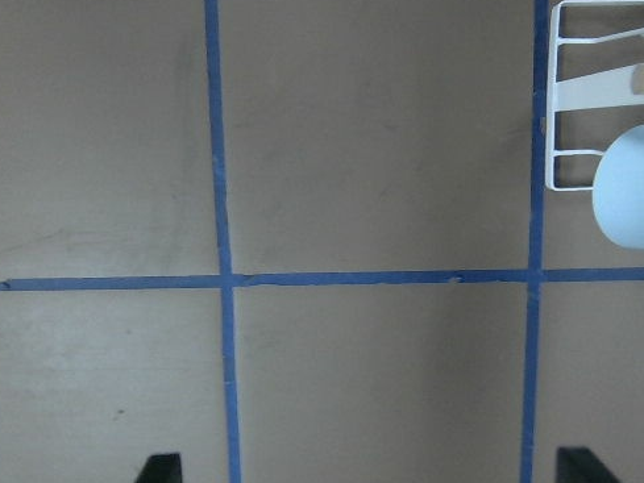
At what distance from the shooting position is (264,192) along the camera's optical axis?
0.467 metres

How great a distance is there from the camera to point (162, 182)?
47.0 cm

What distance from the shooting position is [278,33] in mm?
446

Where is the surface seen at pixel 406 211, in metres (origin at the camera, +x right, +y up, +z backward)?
(0.064, 0.023, -0.463)

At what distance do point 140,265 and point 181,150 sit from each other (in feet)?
0.318

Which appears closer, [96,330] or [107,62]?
[107,62]

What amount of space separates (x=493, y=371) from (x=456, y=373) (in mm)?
29

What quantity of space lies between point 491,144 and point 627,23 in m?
0.125

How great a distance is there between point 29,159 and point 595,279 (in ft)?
1.463

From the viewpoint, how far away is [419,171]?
1.501ft

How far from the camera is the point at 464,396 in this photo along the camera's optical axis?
486 millimetres

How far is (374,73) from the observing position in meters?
0.447

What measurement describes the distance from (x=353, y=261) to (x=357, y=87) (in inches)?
5.17

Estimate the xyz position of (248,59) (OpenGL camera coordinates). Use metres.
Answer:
(-0.055, 0.135, -0.451)

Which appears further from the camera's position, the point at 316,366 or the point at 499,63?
the point at 316,366

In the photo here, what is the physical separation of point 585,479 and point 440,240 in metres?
0.342

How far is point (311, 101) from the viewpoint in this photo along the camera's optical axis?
45.3 cm

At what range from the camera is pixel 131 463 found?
51.3cm

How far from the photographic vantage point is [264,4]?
1.454 ft

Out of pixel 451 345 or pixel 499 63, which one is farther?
pixel 451 345

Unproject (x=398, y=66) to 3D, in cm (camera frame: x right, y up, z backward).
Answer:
(5.6, 12.8, -44.5)
